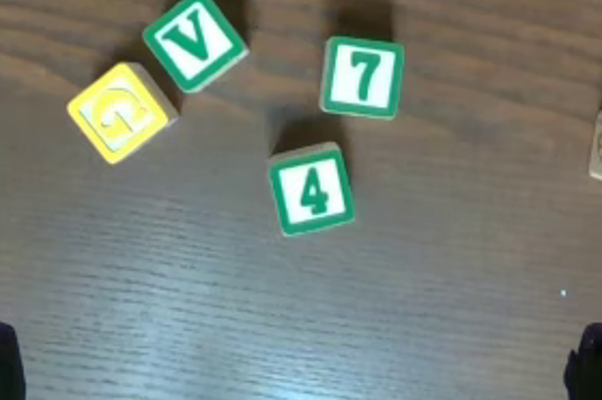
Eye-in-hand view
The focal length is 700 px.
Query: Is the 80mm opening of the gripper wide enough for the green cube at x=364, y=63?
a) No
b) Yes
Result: b
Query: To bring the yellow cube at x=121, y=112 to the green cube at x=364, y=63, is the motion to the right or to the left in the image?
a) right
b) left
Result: a
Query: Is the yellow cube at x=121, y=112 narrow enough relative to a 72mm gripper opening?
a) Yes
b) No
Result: a
